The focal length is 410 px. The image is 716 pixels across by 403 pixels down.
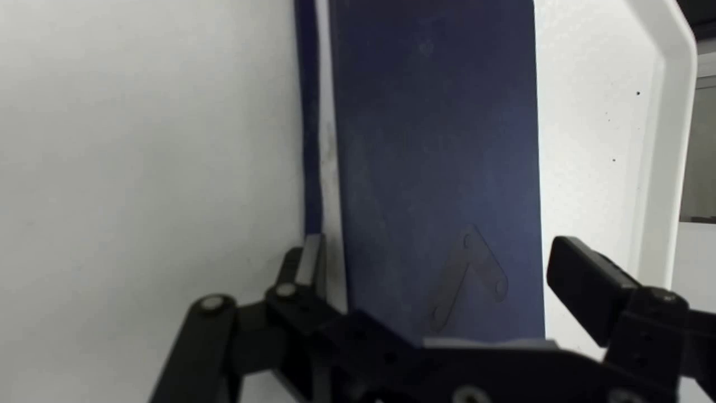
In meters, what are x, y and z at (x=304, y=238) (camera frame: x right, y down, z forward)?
(-0.022, 0.014, 0.161)

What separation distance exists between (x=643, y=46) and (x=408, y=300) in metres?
0.372

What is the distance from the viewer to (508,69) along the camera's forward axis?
208 millimetres

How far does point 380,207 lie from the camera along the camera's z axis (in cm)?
15.5

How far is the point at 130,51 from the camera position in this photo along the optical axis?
12.2cm

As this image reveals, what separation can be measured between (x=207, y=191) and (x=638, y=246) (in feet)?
1.326

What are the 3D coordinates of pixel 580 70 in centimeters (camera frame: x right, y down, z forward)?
(16.4, -9.8, 30.4)

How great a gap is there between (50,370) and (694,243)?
3170 millimetres

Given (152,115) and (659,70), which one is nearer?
(152,115)

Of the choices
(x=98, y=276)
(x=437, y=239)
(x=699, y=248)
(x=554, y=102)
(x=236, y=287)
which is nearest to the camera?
(x=98, y=276)

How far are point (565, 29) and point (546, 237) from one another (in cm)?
14.6

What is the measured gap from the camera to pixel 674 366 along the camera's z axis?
84 mm

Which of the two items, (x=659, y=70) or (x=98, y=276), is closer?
(x=98, y=276)

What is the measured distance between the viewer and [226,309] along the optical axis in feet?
0.344

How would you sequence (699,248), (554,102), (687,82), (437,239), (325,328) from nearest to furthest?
(325,328) → (437,239) → (554,102) → (687,82) → (699,248)

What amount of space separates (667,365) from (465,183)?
111 mm

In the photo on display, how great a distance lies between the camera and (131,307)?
124 mm

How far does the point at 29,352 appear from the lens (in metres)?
0.110

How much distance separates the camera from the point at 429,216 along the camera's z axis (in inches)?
6.72

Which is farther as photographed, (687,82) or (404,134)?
(687,82)

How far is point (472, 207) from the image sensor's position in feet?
0.621

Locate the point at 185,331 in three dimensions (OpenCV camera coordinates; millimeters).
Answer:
(-41, 31, 98)

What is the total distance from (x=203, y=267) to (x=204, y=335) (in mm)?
45
